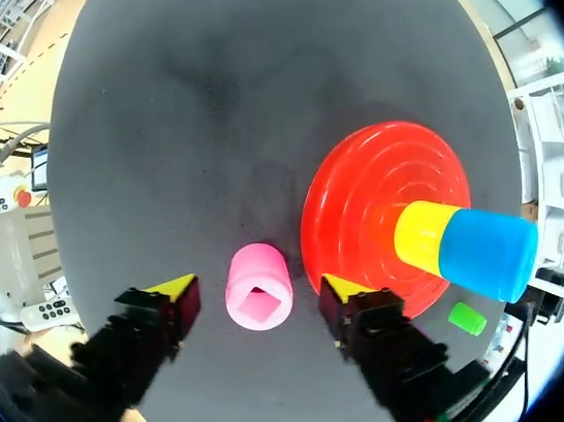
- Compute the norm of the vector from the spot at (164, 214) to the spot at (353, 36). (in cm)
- Approx. 21.7 centimetres
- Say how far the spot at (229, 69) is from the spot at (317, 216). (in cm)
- Approx. 12.3 centimetres
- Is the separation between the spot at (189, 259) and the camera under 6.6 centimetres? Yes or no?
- No
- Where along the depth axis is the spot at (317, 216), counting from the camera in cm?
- Approx. 13.2 centimetres
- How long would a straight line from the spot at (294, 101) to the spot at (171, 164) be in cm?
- Approx. 9.8 centimetres
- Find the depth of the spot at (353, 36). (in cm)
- Approx. 14.0 centimetres
